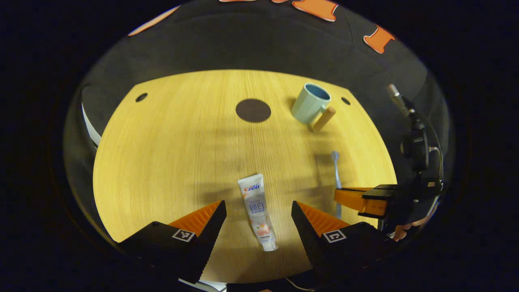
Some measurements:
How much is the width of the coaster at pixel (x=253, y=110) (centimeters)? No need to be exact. 10 centimeters.
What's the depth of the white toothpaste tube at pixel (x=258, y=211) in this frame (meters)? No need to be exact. 0.20 meters.
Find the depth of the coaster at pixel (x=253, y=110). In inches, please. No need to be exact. 14 inches.
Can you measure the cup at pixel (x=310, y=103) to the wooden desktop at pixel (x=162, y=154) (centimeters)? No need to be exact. 39 centimeters.
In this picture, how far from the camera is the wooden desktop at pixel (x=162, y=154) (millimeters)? 241 millimeters.
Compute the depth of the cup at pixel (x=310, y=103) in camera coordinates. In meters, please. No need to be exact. 0.29 meters.
